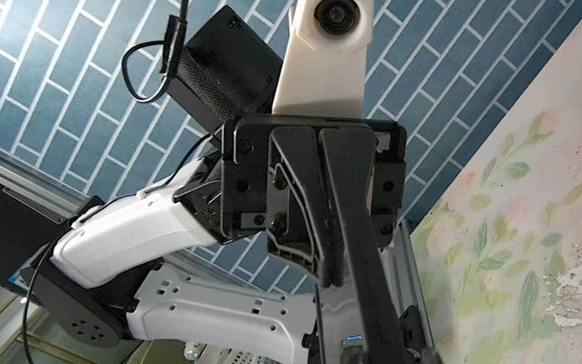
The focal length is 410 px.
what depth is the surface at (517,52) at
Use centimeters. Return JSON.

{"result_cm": 61}

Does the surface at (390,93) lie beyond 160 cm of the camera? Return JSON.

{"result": false}

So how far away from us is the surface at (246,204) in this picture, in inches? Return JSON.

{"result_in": 9}

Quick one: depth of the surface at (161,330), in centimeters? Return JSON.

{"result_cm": 47}

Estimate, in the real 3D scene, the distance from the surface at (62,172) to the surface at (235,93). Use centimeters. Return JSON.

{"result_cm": 65}

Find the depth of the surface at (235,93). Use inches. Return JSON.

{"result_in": 10}

